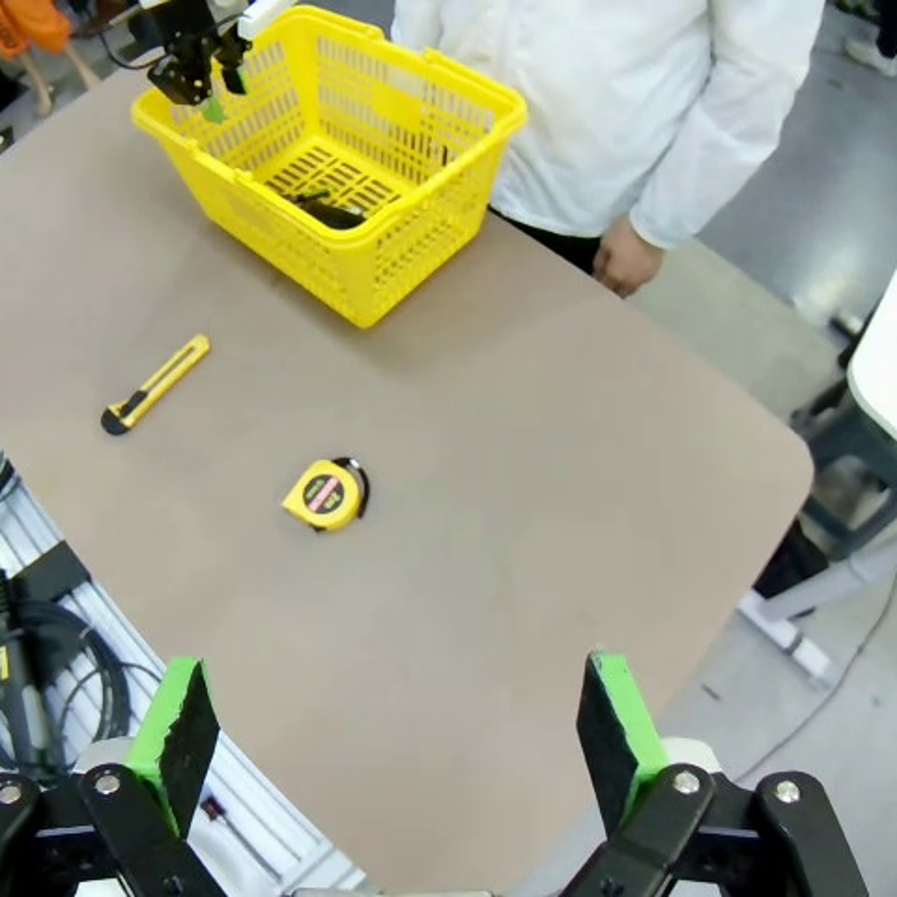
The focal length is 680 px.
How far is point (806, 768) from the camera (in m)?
1.300
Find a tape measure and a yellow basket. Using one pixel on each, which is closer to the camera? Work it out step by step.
Tape measure: at (329, 496), depth ~ 61.1 cm
Yellow basket: at (355, 116), depth ~ 74.8 cm
Compare the depths: 61.1 < 74.8
Closer to the camera: tape measure
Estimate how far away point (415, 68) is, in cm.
62.4
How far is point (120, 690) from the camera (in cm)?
70.2
